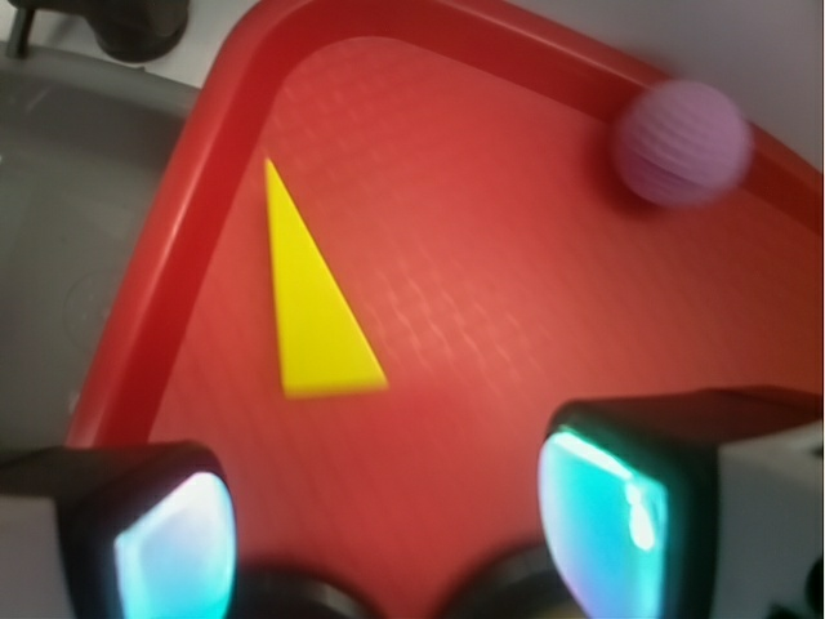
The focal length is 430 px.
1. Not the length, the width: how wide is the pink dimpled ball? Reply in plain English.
roughly 0.043 metres
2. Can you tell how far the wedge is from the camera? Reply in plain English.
Somewhere near 0.105 metres.
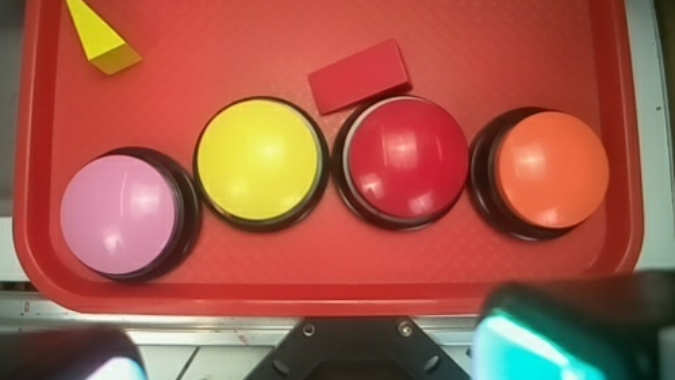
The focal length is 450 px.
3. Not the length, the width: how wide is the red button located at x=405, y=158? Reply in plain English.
roughly 0.079 metres
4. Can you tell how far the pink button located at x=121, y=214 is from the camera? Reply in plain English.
Somewhere near 0.254 metres.
